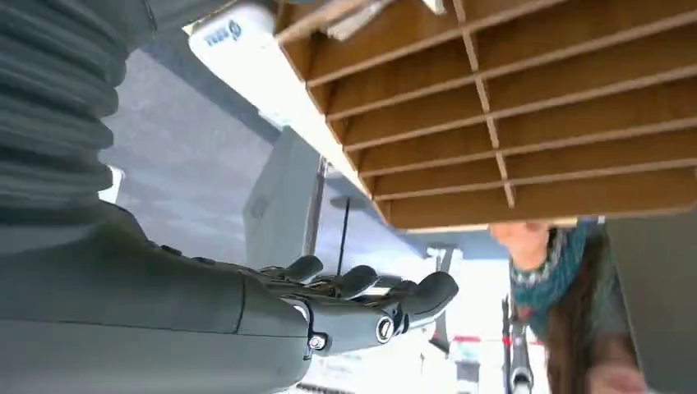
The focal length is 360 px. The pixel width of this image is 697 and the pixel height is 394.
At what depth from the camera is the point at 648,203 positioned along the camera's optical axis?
203 mm

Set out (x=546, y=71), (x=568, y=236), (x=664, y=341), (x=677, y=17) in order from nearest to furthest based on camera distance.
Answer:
1. (x=677, y=17)
2. (x=546, y=71)
3. (x=664, y=341)
4. (x=568, y=236)

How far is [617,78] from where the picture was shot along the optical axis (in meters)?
0.167

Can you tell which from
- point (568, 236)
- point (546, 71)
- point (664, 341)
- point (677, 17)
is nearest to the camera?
point (677, 17)

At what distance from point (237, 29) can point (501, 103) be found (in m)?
0.189

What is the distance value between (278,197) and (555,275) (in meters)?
1.035

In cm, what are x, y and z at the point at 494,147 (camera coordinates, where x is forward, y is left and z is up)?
(21.2, -8.7, 3.1)

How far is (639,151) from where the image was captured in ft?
0.628

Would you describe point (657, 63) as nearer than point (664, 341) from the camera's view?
Yes

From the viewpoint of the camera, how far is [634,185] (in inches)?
8.27

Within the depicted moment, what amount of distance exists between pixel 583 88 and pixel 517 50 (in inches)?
1.49

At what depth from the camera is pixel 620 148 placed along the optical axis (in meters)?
0.197

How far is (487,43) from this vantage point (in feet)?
0.610

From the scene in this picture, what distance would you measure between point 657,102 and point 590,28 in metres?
0.056

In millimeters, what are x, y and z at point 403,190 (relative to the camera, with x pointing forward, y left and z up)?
(264, -40, 7)

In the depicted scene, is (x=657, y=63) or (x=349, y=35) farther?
(x=349, y=35)

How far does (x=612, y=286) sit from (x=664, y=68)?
0.717 metres

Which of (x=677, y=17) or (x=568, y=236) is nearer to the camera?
(x=677, y=17)

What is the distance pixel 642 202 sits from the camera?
205mm

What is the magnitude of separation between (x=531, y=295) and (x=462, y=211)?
625 mm

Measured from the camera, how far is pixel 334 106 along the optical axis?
0.765ft

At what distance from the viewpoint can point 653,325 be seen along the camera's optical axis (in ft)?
0.827

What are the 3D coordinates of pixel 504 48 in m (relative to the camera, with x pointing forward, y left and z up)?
(0.180, -0.079, 0.077)
